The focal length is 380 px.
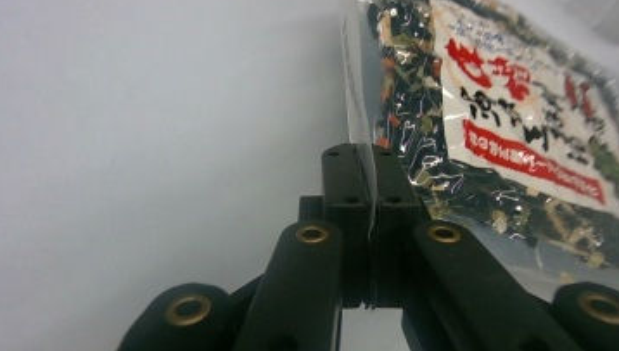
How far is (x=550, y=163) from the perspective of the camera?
159 mm

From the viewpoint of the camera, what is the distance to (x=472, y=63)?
173mm

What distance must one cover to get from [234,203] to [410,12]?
0.12 m

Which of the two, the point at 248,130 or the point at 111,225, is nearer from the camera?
the point at 111,225

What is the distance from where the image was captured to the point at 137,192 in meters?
0.14

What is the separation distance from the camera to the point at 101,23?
177 mm

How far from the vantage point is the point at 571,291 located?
0.195ft

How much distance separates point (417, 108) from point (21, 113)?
0.15 meters

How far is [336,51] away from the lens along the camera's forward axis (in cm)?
20.5

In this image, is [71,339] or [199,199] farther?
[199,199]

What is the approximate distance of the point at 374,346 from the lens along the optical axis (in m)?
0.13

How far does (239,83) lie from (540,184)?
140 mm

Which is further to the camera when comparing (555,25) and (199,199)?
(555,25)

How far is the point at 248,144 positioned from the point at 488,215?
10.0 cm

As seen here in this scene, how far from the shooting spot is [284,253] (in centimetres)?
7.2

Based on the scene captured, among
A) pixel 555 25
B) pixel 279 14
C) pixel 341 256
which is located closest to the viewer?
pixel 341 256

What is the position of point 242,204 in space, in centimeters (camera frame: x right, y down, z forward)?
(-2.6, 1.1, 14.6)

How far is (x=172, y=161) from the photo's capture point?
149mm

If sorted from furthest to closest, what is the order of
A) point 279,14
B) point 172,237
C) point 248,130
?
point 279,14, point 248,130, point 172,237

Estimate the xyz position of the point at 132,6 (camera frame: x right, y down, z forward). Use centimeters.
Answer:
(-8.5, -8.1, 18.6)

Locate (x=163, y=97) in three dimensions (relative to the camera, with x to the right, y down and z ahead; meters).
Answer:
(-0.062, -0.033, 0.164)

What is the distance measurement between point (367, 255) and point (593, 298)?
0.04 metres

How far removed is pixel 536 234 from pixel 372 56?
0.10m
